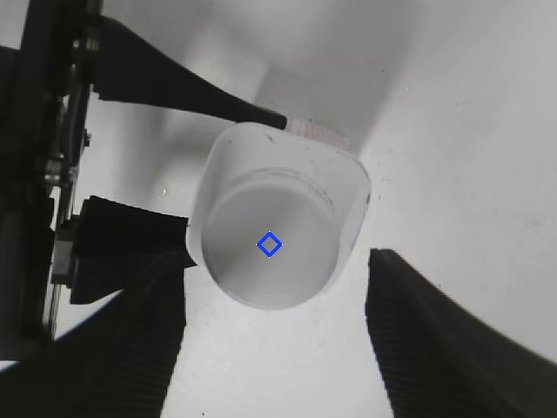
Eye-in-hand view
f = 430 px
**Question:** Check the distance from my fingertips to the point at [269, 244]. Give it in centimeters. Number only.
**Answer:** 1.2

